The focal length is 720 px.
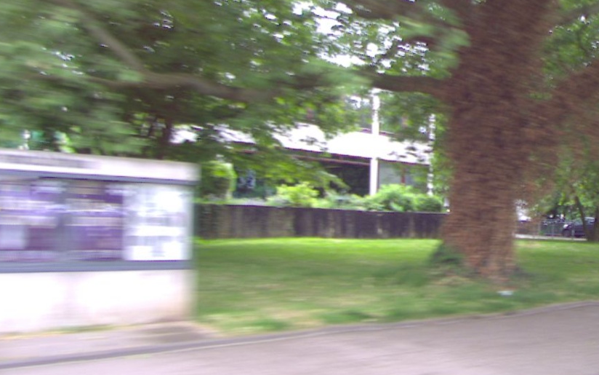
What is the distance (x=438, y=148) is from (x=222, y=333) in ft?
21.9

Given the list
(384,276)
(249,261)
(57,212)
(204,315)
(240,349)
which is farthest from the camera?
(249,261)

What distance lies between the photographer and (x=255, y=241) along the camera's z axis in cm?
2604

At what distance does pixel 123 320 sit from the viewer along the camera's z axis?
27.3 feet

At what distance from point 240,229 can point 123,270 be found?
19.7 meters

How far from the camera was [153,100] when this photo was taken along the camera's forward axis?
21.8 m

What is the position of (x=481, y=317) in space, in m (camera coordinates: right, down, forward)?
(2.50, 1.72, 9.61)

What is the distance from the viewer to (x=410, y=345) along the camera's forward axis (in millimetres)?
7700

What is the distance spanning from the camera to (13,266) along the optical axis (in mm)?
7755

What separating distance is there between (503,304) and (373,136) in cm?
3075

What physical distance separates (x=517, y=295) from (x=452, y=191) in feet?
8.37

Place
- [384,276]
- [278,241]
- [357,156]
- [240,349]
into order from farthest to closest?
[357,156] → [278,241] → [384,276] → [240,349]

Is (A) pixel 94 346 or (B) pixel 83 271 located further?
(B) pixel 83 271

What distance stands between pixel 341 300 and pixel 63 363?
164 inches

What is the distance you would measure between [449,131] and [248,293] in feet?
15.1

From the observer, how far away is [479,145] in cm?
1251

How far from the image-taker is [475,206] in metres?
12.4

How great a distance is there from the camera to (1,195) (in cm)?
783

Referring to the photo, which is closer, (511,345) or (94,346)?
(94,346)

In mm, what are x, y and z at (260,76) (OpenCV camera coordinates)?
(-556, -1642, 11617)

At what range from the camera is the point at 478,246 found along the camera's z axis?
12.3m

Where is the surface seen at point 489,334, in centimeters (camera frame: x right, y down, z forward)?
(230, 171, 845)
